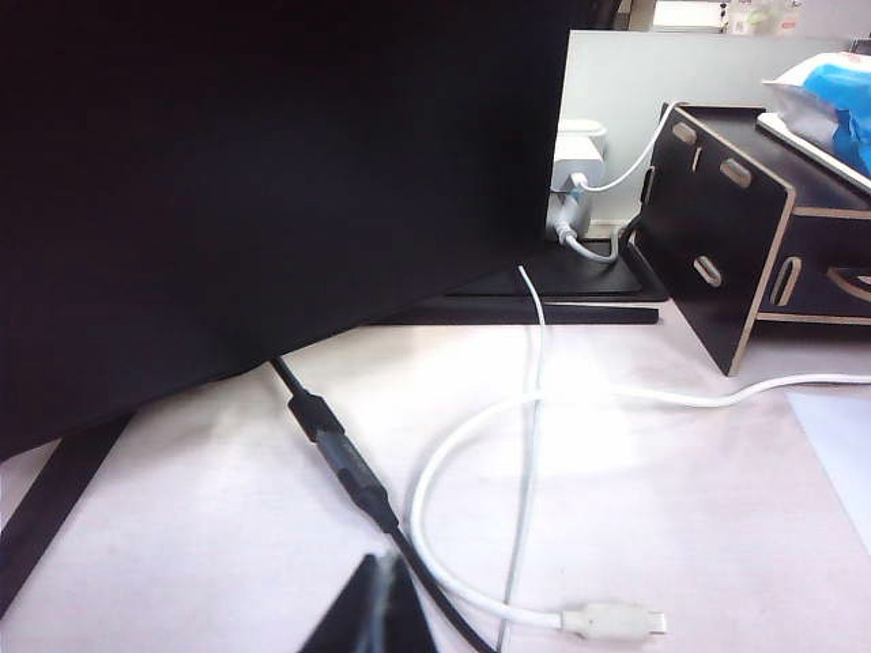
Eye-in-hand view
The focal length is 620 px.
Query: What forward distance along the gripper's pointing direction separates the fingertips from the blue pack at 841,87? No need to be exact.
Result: Still 32 cm.
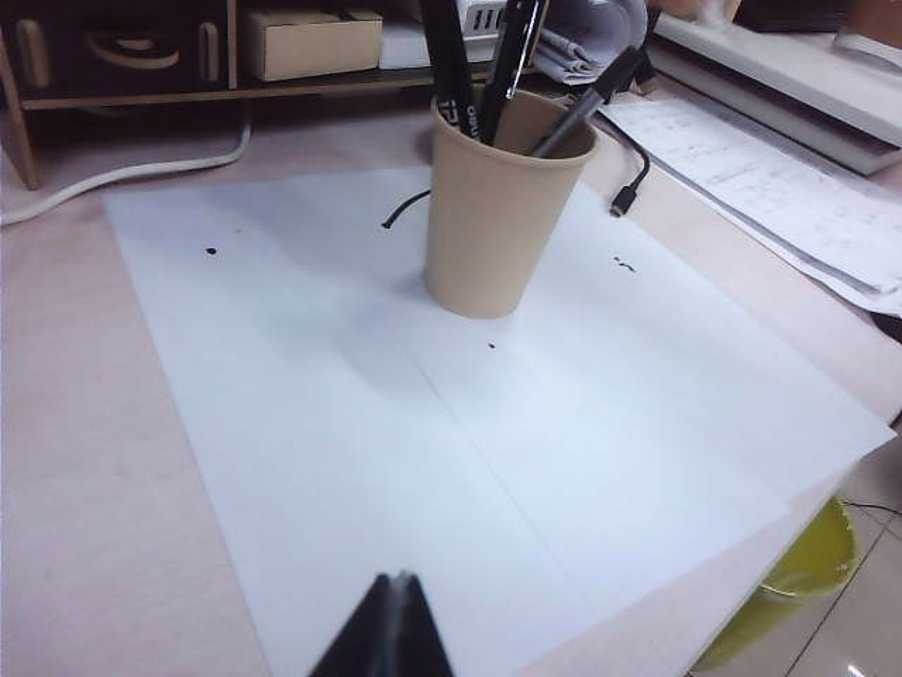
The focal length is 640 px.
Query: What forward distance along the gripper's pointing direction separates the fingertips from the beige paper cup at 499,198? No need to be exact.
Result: Still 20 cm.
